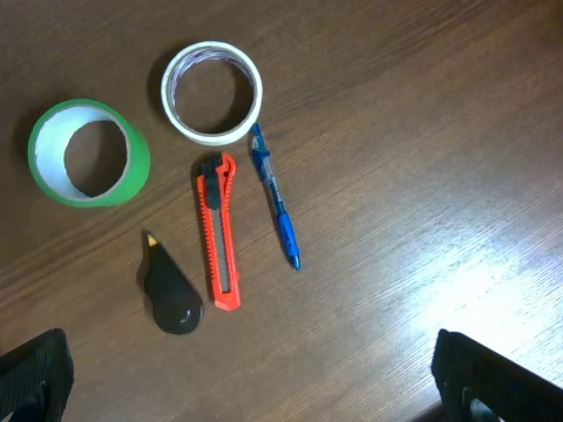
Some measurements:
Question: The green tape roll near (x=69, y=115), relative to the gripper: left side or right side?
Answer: left

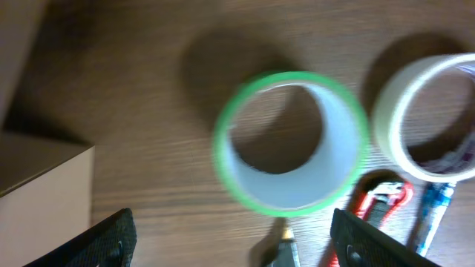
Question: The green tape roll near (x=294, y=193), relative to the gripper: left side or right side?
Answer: right

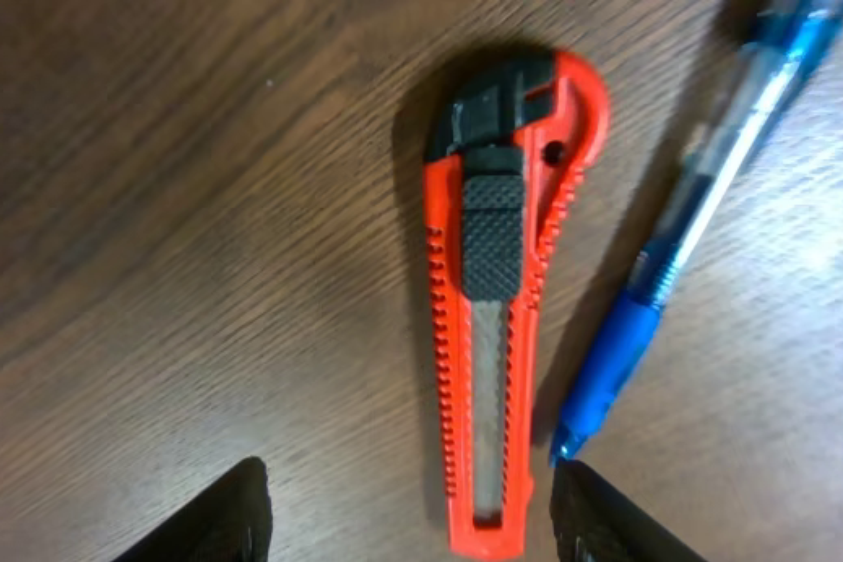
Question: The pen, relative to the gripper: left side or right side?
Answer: right

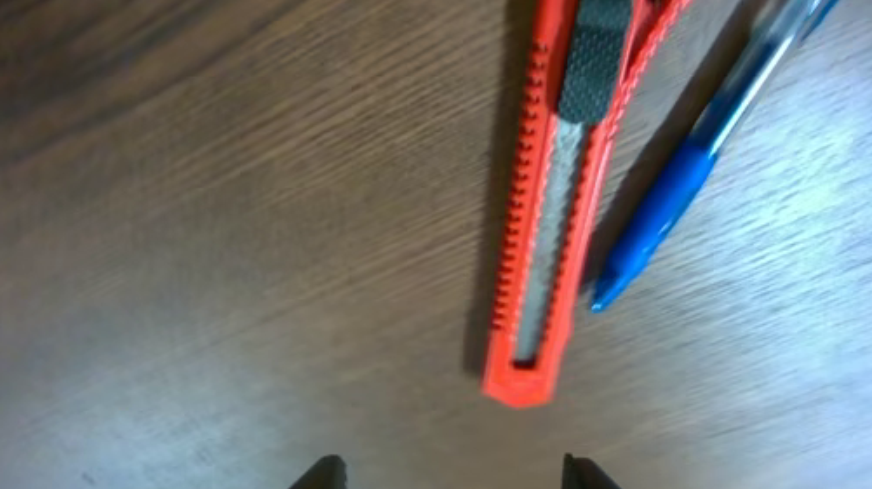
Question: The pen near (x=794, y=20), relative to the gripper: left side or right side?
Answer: right

